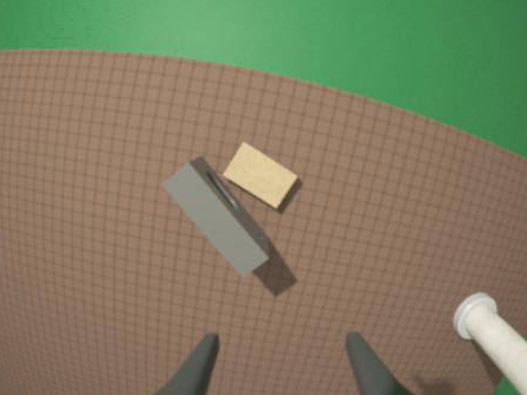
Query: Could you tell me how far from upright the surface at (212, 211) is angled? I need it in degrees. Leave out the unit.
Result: 90
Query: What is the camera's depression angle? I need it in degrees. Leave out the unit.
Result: 78
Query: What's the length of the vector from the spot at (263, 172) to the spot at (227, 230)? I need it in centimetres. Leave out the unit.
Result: 9.6
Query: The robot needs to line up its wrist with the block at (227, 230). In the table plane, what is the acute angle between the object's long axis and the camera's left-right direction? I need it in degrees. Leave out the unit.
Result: 52
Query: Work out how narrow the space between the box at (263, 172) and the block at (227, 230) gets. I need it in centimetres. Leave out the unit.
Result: 0.8
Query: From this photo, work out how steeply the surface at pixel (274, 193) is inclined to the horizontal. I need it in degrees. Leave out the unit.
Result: 0
